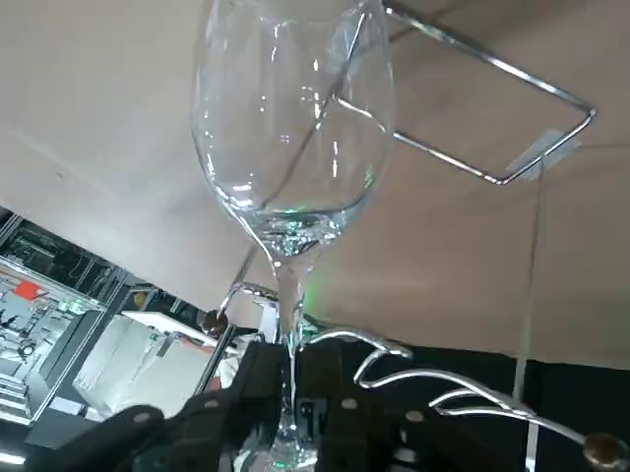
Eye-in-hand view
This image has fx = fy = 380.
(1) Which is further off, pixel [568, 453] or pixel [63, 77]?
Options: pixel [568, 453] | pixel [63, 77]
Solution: pixel [568, 453]
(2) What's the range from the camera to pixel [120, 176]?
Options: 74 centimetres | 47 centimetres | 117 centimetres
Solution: 74 centimetres
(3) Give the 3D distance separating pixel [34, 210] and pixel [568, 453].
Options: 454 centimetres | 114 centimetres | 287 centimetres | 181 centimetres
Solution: 181 centimetres
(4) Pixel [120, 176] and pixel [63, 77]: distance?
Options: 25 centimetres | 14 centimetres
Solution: 25 centimetres
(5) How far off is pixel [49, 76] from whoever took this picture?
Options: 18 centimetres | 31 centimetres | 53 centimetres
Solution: 53 centimetres
